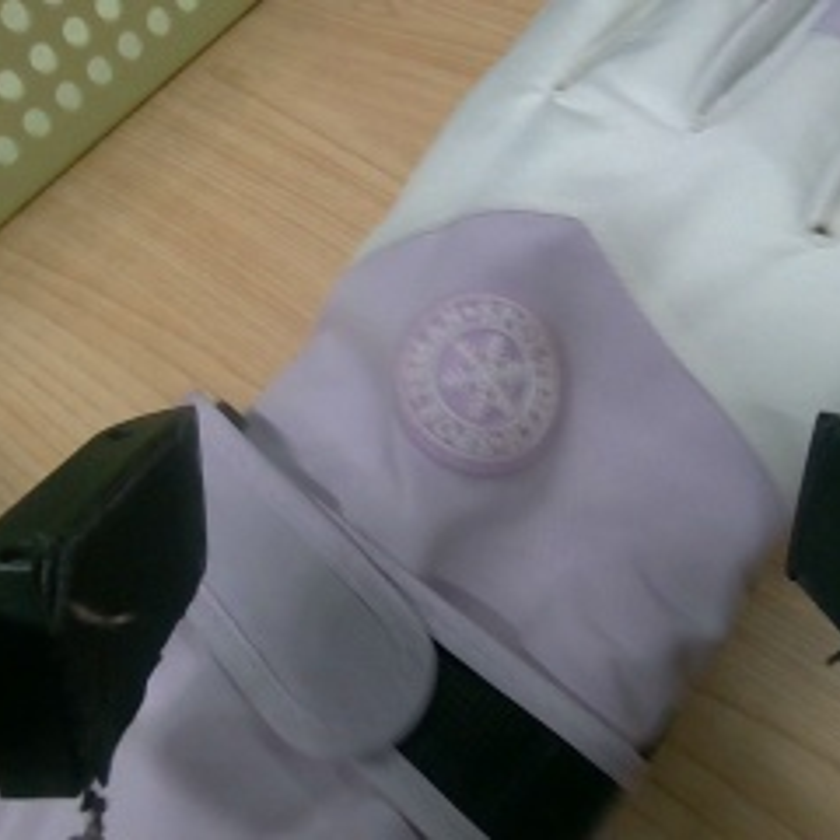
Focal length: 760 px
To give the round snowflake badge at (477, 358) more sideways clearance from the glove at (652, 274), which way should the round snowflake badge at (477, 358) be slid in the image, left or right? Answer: Left
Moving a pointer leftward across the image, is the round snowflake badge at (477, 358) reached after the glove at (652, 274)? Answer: Yes
